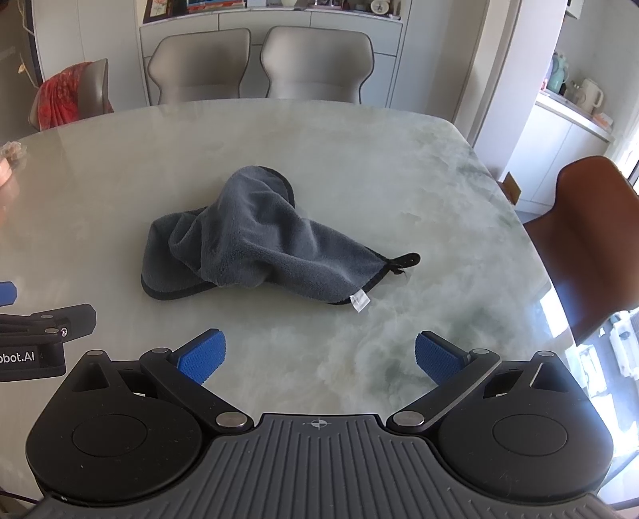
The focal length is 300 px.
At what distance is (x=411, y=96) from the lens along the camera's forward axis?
1279 millimetres

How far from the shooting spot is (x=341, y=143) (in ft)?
1.76

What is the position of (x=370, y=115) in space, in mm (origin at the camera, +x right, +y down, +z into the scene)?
(108, -351, 630)

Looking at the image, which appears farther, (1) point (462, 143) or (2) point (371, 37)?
(2) point (371, 37)

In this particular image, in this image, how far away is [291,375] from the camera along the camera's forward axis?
0.885 feet

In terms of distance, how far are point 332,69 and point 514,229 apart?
983mm

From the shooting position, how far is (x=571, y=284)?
23.01 inches

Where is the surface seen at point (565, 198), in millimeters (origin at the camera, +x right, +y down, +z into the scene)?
(674, -191, 618)

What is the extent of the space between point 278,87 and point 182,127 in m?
0.70

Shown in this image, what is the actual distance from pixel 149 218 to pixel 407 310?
1.203 ft

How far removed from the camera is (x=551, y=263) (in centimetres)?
64.9

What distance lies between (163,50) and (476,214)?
133.5cm

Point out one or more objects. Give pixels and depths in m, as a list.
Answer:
- small white care label [358, 300]: 0.316 m

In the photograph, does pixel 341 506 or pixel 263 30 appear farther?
pixel 263 30

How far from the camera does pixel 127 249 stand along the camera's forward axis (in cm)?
33.9

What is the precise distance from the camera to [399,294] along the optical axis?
0.34m

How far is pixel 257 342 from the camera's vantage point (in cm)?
28.7
